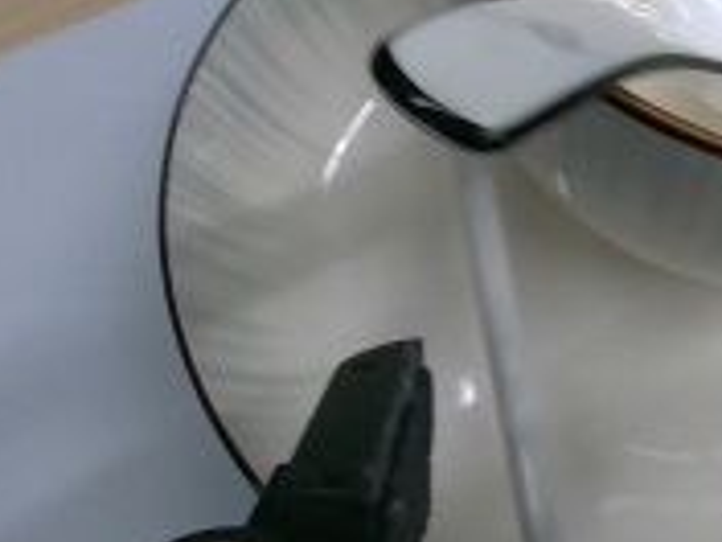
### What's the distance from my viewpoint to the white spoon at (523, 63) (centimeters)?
~9.1 centimeters

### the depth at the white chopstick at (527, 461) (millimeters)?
~148 millimeters

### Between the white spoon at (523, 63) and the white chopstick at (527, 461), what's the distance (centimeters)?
~7.9 centimeters

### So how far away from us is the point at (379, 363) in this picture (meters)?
~0.097 meters

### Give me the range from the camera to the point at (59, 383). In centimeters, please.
~17.6 centimeters

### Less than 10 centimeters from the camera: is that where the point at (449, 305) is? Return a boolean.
False

